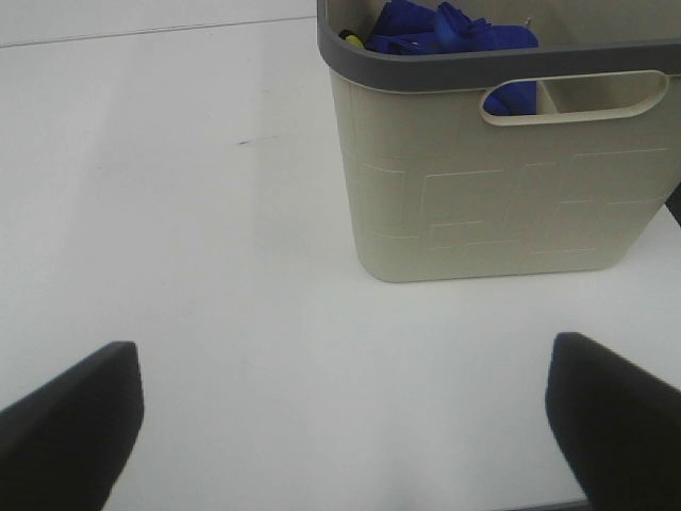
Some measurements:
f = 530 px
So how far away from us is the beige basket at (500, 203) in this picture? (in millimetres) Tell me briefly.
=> Approximately 349 mm.
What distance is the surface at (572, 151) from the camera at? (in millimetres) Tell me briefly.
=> Depth: 310 mm.
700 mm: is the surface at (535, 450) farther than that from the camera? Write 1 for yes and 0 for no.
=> 0
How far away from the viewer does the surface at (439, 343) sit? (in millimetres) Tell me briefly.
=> Around 399 mm.
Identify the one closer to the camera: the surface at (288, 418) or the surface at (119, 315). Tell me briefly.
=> The surface at (288, 418).
